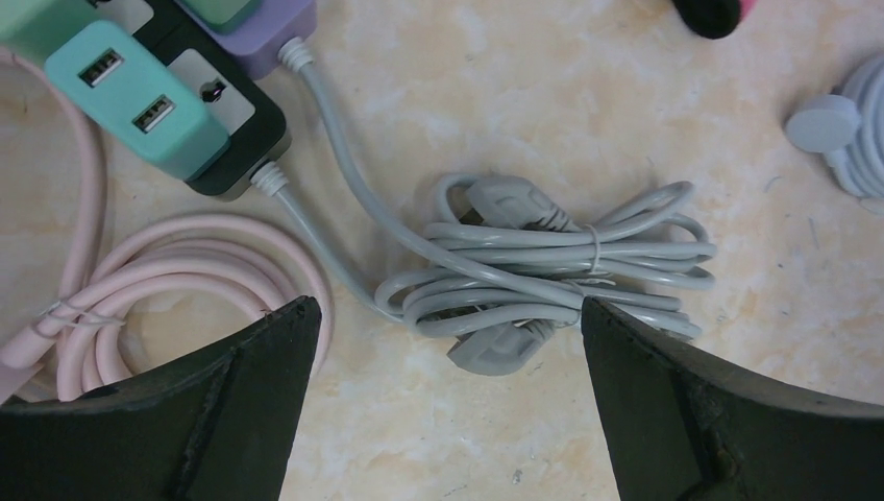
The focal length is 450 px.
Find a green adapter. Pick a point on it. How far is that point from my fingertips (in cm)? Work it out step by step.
Where the fingertips would meet: at (449, 309), depth ≈ 14.9 cm
Green adapter: at (112, 77), depth ≈ 13.0 cm
Forward = object depth - fingertip depth = 13.0 - 14.9 = -1.9 cm
Right of the fingertips ≈ -9.9 cm
Down from the fingertips ≈ -7.0 cm
Distance = √(forward² + right² + down²) = √((-1.9)² + (-9.9)² + (-7.0)²) = 12.3 cm
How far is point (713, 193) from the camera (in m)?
0.293
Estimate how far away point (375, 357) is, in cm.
23.4
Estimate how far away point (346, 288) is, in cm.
22.8
